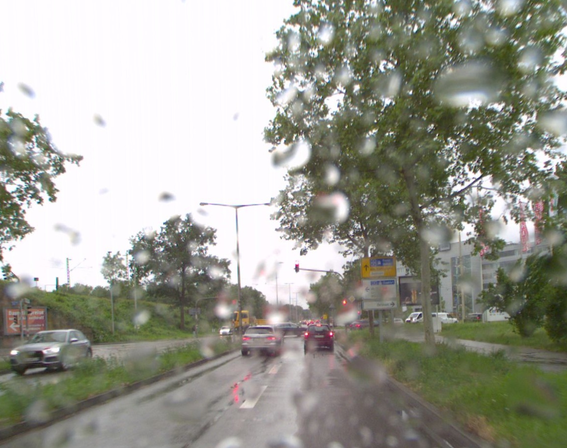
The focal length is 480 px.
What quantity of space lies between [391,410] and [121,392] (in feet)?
61.5

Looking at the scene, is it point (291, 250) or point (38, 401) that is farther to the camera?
point (291, 250)

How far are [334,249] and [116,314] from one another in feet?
157

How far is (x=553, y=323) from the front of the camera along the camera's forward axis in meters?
19.7

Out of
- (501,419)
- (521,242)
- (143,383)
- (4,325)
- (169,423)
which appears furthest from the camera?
(4,325)

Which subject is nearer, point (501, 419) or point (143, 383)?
point (501, 419)

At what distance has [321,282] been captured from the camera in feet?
88.5

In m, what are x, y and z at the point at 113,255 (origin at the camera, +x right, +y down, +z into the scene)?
(-23.45, 4.61, 68.32)

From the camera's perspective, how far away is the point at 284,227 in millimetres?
29254

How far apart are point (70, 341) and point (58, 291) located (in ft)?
153

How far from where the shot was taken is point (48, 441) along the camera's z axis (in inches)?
292

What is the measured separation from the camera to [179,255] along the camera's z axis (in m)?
81.5

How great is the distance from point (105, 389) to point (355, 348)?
14522 mm

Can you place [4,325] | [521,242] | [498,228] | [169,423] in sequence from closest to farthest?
[169,423]
[498,228]
[521,242]
[4,325]

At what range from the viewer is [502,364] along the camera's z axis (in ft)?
42.2

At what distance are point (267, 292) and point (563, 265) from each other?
12432 mm

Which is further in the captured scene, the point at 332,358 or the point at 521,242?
the point at 521,242

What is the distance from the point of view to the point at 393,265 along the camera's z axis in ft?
87.1

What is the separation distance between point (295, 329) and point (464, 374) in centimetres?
1659

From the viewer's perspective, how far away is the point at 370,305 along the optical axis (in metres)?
26.3

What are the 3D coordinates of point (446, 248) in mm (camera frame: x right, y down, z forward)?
(8821, 1319, 25820)

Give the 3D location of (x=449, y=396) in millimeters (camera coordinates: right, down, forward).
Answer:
(2615, 2629, 7027)

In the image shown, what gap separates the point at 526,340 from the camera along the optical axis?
70.7 ft
